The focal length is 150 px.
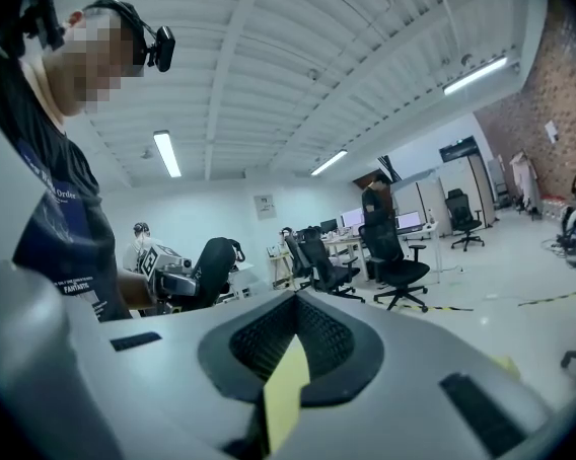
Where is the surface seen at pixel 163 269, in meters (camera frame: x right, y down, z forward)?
(-0.224, 0.073, 0.233)

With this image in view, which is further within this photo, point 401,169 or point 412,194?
point 401,169

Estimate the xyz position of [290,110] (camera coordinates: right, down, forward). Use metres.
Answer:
(0.023, -1.809, 1.950)

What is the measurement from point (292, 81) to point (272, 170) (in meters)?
2.317

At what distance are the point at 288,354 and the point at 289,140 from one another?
3.142 metres

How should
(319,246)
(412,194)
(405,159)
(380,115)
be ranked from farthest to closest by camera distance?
(405,159)
(412,194)
(380,115)
(319,246)

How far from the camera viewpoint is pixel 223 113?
1726 millimetres

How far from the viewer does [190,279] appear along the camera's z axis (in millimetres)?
213

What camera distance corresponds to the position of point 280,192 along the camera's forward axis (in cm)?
383.9

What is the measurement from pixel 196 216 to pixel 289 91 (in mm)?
2859

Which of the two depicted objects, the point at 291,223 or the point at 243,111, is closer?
the point at 243,111

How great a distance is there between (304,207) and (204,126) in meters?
2.987

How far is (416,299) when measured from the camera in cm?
121.4

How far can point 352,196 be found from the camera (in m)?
5.059

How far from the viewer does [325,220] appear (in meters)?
4.309

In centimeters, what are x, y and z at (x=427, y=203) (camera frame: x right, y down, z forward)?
(358.6, -64.6, 305.0)

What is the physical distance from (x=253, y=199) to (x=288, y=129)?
1733 millimetres

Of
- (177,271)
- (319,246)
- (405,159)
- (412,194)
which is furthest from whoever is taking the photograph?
(405,159)

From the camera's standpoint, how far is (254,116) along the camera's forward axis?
192.2 cm

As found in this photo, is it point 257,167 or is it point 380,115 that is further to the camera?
point 257,167

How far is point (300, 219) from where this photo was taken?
13.057ft

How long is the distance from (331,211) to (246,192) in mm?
2512

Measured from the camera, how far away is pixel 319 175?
15.080 feet
